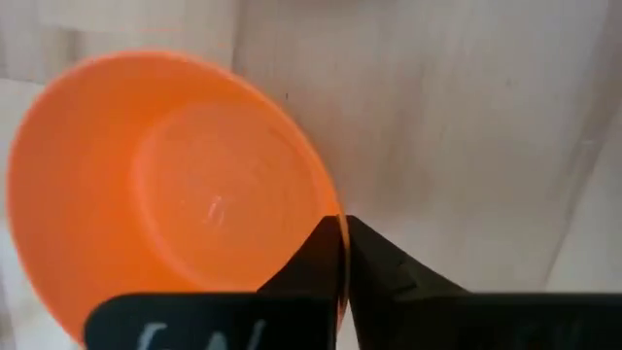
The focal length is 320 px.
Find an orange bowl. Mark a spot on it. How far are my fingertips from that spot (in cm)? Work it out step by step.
Where the fingertips would meet: at (342, 233), depth ~ 11.0 cm
Orange bowl: at (171, 191), depth ~ 13.7 cm
Forward = object depth - fingertip depth = 13.7 - 11.0 = 2.7 cm
Right of the fingertips ~ -7.2 cm
Down from the fingertips ~ -1.3 cm
Straight-line distance = sqrt(forward**2 + right**2 + down**2) = sqrt(2.7**2 + (-7.2)**2 + (-1.3)**2) = 7.8 cm
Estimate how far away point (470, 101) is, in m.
0.111
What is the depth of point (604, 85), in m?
0.103
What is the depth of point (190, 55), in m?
0.124
